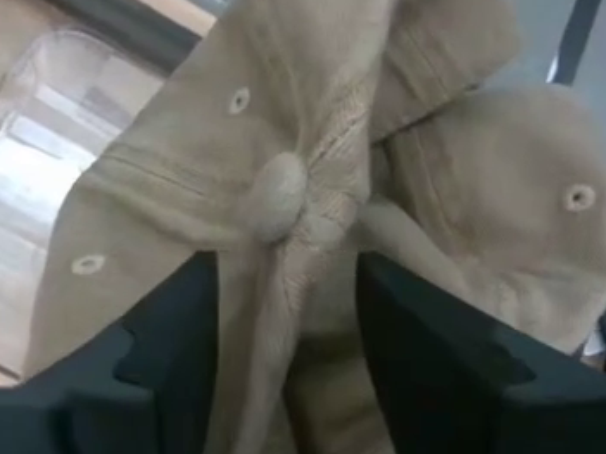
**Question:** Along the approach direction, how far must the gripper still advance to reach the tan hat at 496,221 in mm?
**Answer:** 46 millimetres.

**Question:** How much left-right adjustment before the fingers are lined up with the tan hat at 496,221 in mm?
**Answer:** Right by 62 millimetres.

